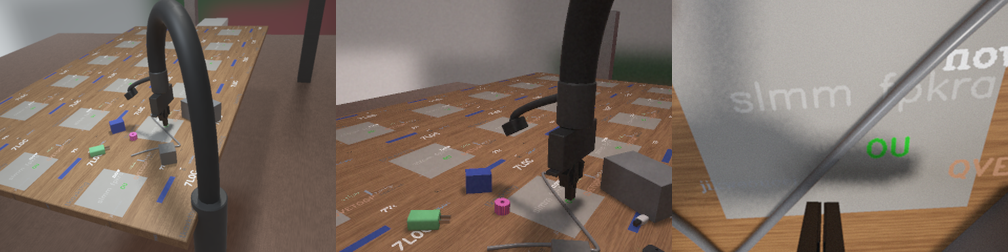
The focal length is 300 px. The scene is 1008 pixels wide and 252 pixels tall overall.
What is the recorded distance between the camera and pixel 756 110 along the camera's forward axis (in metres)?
0.138

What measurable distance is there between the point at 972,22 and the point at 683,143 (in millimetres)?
143

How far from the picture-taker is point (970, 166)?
164 millimetres

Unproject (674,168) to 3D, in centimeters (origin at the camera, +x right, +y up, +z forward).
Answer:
(-8.9, -2.3, 15.8)

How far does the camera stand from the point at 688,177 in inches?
6.40

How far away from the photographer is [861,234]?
0.197 m

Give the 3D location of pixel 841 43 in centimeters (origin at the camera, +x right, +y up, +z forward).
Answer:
(0.1, 3.4, 12.0)

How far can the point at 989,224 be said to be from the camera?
0.182 meters

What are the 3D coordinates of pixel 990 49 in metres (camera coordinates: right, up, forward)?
(0.063, 0.032, 0.124)

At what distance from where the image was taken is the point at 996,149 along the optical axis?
6.20 inches

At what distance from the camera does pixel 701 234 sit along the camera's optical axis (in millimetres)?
190

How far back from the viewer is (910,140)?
0.499 feet

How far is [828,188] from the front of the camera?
17.1cm
